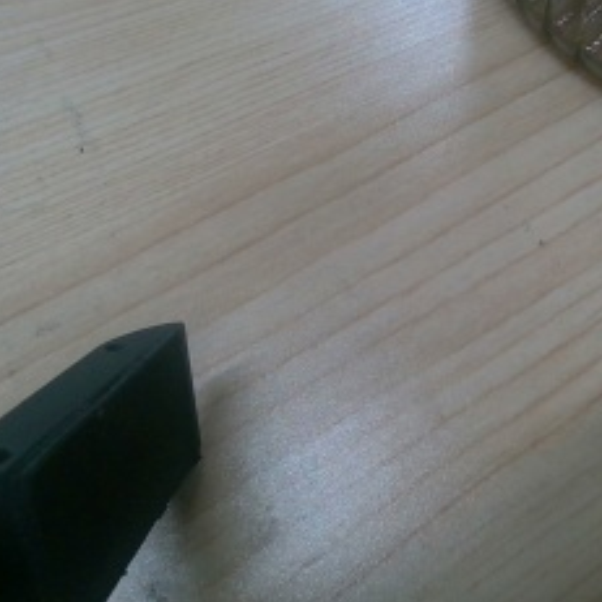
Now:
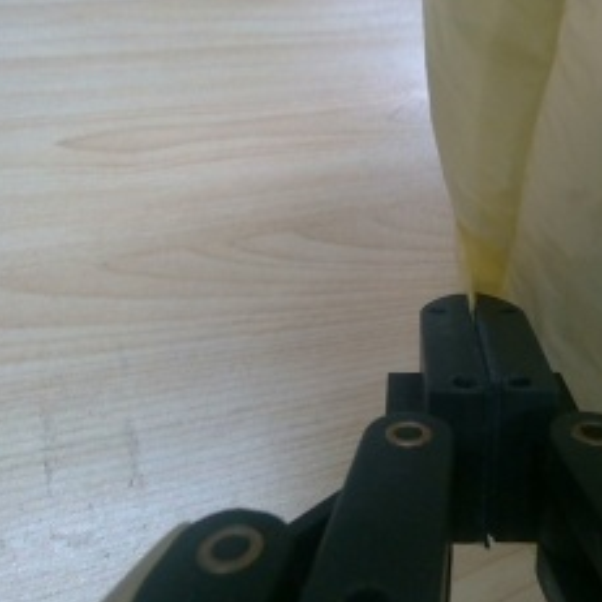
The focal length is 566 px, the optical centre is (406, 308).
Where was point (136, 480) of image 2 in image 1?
[87, 146]
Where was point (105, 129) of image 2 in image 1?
out of view
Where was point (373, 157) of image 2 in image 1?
out of view
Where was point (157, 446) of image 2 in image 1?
[104, 113]
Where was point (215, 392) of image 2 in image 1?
[158, 54]
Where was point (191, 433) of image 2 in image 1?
[140, 94]
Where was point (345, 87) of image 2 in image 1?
out of view
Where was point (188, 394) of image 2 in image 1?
[128, 62]
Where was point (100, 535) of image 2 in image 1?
[57, 200]
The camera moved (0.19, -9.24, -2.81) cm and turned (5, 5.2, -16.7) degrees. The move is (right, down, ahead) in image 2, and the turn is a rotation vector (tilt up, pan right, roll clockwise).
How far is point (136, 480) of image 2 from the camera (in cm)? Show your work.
Same point in image 1: (87, 146)
Lens distortion: small
Corrected for the turn = (87, 146) rotated by (-5, -5.2, 16.7) degrees = (83, 97)
Shift in y = 97 - 480 = -383 px
Pixels from centre = 97 - 308 = -211 px
Depth = (focal length · move down - pixels from centre · move ahead) / shift = (566 · (-9.24) - (-211) · (-2.81)) / (-383) = (-5229.84 - 592.91) / (-383) = -5822.75 / (-383) = 15.2 cm
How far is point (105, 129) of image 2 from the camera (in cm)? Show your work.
Same point in image 1: out of view, so can't triangulate
Depth ≈ 20.7 cm
